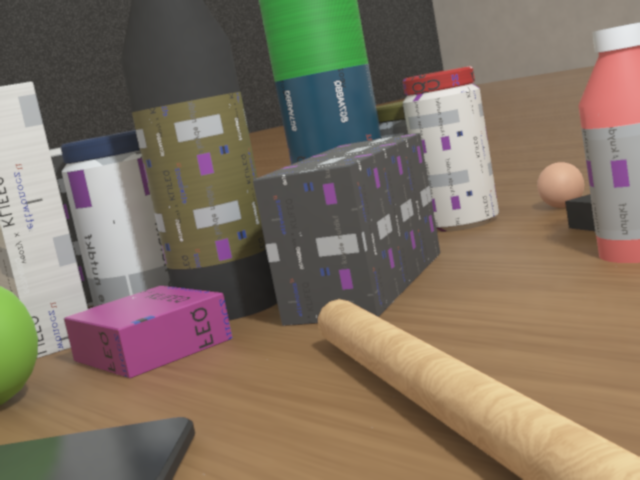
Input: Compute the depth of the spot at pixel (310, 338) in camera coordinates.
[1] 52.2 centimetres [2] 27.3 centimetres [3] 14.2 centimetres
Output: 1
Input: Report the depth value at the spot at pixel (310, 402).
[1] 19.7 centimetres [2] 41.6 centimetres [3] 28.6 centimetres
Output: 2
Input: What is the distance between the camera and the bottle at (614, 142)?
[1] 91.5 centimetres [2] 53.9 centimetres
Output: 2
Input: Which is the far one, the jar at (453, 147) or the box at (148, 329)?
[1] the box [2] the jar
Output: 2
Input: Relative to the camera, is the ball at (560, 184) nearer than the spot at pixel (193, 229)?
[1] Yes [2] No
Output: 2
